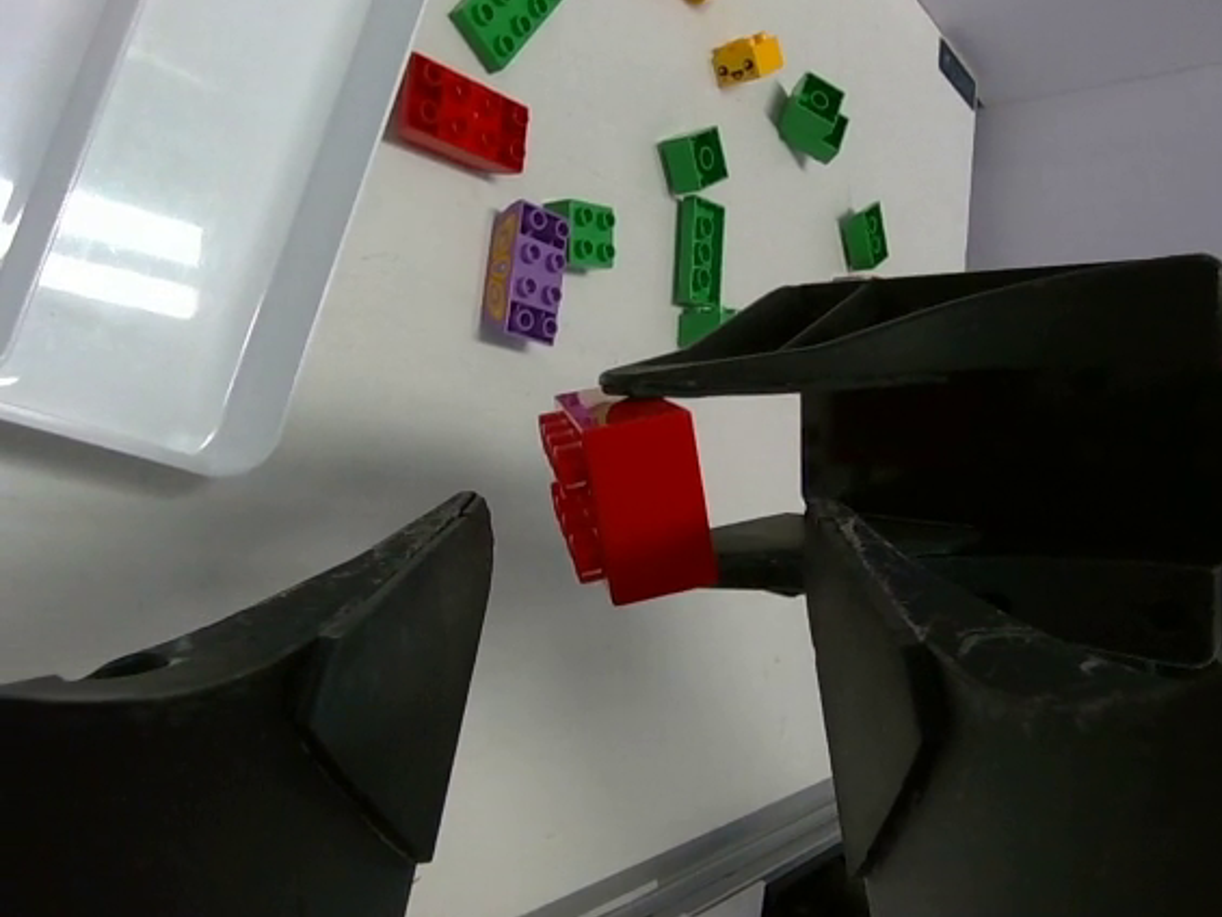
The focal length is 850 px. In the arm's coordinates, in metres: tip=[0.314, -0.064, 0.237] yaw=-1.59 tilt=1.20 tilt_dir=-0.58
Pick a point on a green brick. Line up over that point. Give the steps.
Green brick: at (502, 11)
Where the gripper would land: (582, 510)
Gap right in the image ≈ 0.145 m (as if seen from straight overhead; perspective puts the point's pixel left of the landing spot)
Gap up in the image ≈ 0.210 m
Image right, in the arm's axes = (cos(yaw), sin(yaw)) = (cos(-1.59), sin(-1.59)) = (-0.019, -1.000)
Image up, in the arm's axes = (-sin(yaw), cos(yaw)) = (1.000, -0.019)
Move = gap right × image right + gap up × image up = 0.145 × (-0.019, -1.000) + 0.210 × (1.000, -0.019) = (0.207, -0.149) m
New position = tip + move = (0.314, -0.064) + (0.207, -0.149) = (0.521, -0.213) m
Length of the move = √(0.207² + (-0.149)²) = 0.255 m
Lined up before the move (within 0.02 m)? 0.255 ≥ 0.02, so no
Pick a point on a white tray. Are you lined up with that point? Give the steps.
White tray: at (204, 44)
Where the gripper would land: (582, 510)
Gap right in the image ≈ 0.019 m (as if seen from straight overhead; perspective puts the point's pixel left of the landing spot)
Gap up in the image ≈ 0.151 m
Image right, in the arm's axes = (cos(yaw), sin(yaw)) = (cos(-1.59), sin(-1.59)) = (-0.019, -1.000)
Image up, in the arm's axes = (-sin(yaw), cos(yaw)) = (1.000, -0.019)
Move = gap right × image right + gap up × image up = 0.019 × (-0.019, -1.000) + 0.151 × (1.000, -0.019) = (0.151, -0.022) m
New position = tip + move = (0.314, -0.064) + (0.151, -0.022) = (0.465, -0.086) m
Length of the move = √(0.151² + (-0.022)²) = 0.153 m
Lined up (within 0.02 m)? 0.153 ≥ 0.02, so no
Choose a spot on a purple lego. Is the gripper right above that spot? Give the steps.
Purple lego: at (526, 238)
Where the gripper would land: (582, 510)
Gap right in the image ≈ 0.157 m (as if seen from straight overhead; perspective puts the point's pixel left of the landing spot)
Gap up in the image ≈ 0.105 m
Image right, in the arm's axes = (cos(yaw), sin(yaw)) = (cos(-1.59), sin(-1.59)) = (-0.019, -1.000)
Image up, in the arm's axes = (-sin(yaw), cos(yaw)) = (1.000, -0.019)
Move = gap right × image right + gap up × image up = 0.157 × (-0.019, -1.000) + 0.105 × (1.000, -0.019) = (0.102, -0.159) m
New position = tip + move = (0.314, -0.064) + (0.102, -0.159) = (0.416, -0.223) m
Length of the move = √(0.102² + (-0.159)²) = 0.189 m
Lined up (within 0.02 m)? 0.189 ≥ 0.02, so no
